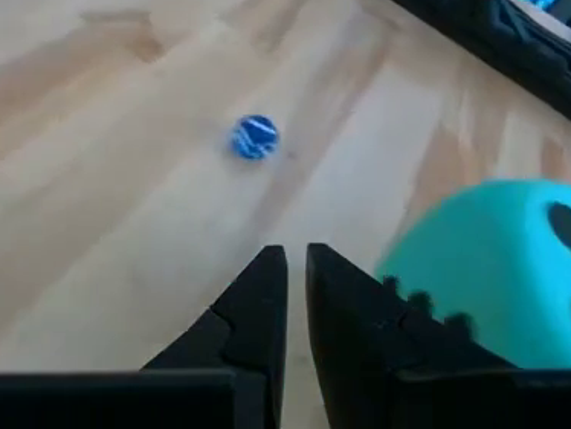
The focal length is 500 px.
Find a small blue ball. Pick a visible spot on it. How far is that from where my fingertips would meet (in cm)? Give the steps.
Where the fingertips would meet: pixel (307, 272), depth ≈ 10.9 cm
Small blue ball: pixel (254, 138), depth ≈ 21.1 cm
Ahead = object depth − fingertip depth = 21.1 − 10.9 = 10.2 cm
Right of the fingertips ≈ -1.3 cm
Down from the fingertips ≈ -3.9 cm
Total distance = √(ahead² + right² + down²) = √(10.2² + (-1.3)² + (-3.9)²) = 11.0 cm
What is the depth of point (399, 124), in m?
0.27
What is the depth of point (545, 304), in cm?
10.4
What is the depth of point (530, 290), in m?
0.11
